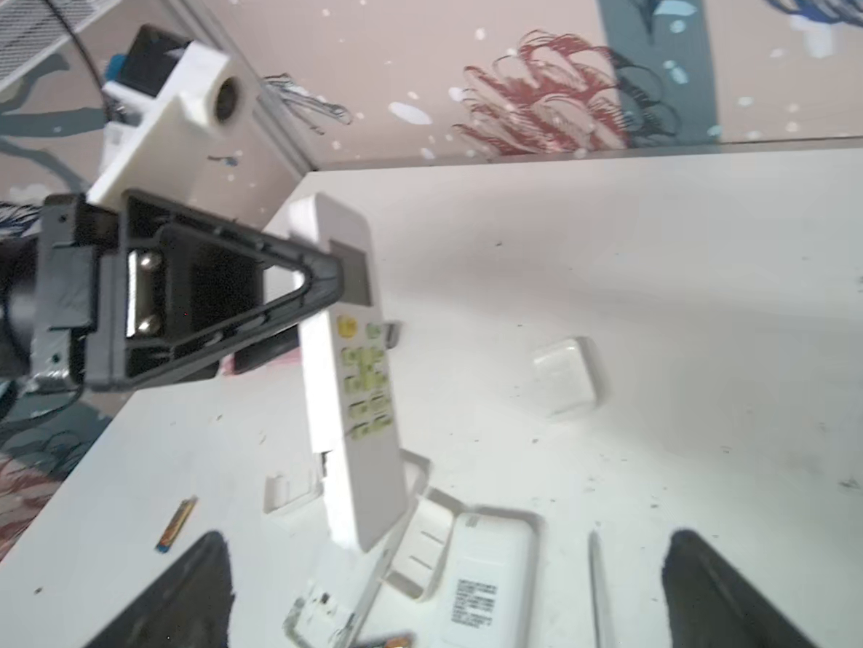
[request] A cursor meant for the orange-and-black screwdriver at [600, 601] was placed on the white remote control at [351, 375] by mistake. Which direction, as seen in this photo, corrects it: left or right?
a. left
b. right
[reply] b.
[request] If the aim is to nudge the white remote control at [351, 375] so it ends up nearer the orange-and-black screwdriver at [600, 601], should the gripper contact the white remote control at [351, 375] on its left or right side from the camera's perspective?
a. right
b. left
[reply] b.
